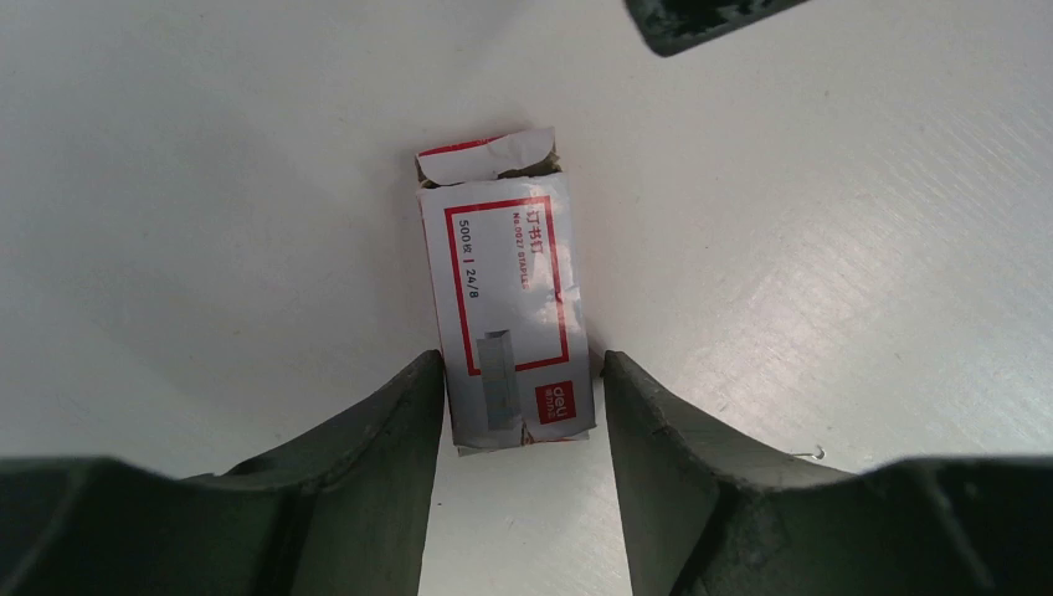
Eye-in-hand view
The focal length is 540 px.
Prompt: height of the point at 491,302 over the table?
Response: Roughly 2 cm

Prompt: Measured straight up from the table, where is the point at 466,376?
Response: Roughly 2 cm

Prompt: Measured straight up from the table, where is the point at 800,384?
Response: Roughly 0 cm

